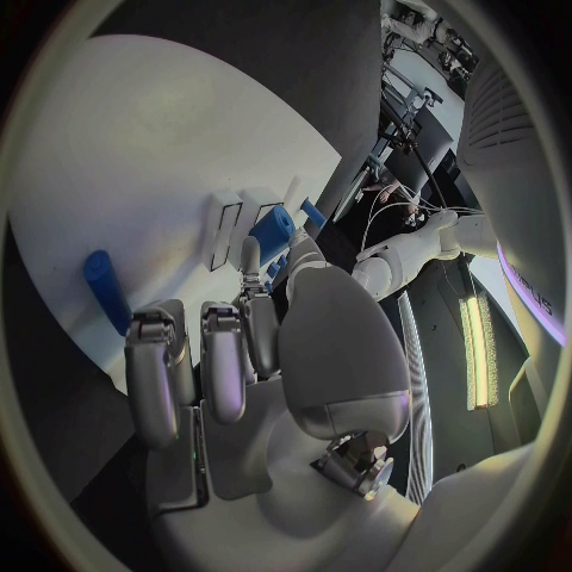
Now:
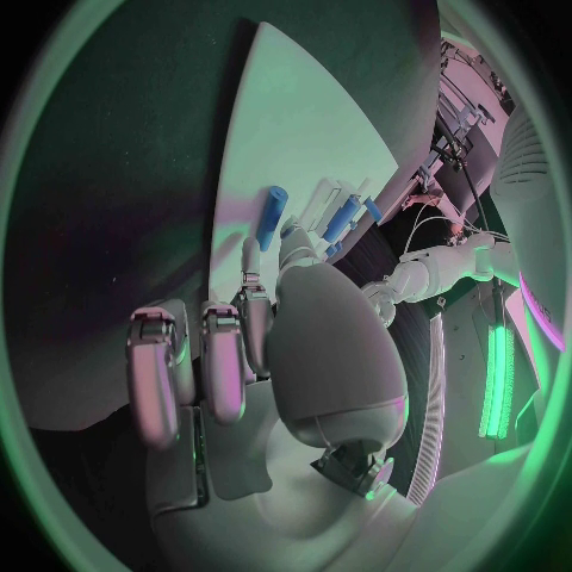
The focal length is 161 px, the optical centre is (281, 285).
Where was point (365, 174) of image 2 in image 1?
[291, 173]
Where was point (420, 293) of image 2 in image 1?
[383, 291]
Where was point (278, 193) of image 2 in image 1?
[115, 257]
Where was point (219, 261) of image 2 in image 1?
[99, 348]
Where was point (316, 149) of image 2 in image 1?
[167, 162]
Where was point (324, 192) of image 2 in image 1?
[216, 216]
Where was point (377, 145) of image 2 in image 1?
[299, 131]
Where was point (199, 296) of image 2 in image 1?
[103, 379]
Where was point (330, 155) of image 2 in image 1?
[206, 161]
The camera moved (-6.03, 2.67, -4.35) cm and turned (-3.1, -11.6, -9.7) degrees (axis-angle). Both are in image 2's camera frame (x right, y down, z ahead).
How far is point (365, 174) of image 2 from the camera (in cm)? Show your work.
Match in image 1: (291, 173)
Lens distortion: too large to triangulate
Depth by eye: about 18.9 cm
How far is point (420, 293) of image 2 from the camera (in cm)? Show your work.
Match in image 1: (383, 291)
Lens distortion: too large to triangulate
Depth by eye: about 32.7 cm
